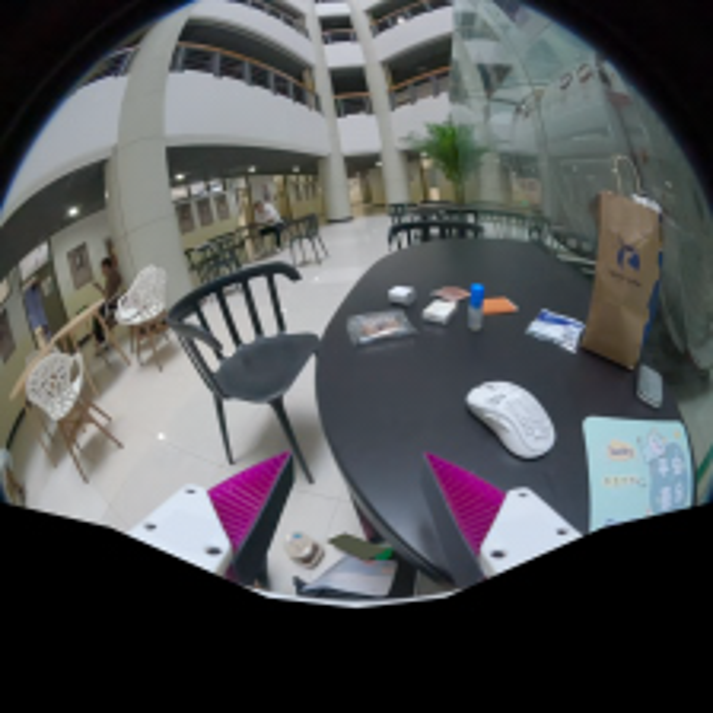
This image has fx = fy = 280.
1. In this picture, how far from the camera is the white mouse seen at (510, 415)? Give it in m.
Its depth is about 0.257 m.
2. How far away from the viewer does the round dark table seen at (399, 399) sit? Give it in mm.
Around 348 mm.
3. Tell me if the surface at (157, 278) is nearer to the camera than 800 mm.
no
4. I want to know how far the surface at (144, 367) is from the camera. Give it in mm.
The camera is 2203 mm from the surface at (144, 367).
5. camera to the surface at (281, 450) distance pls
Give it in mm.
The camera is 1262 mm from the surface at (281, 450).
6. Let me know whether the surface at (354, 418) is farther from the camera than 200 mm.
yes
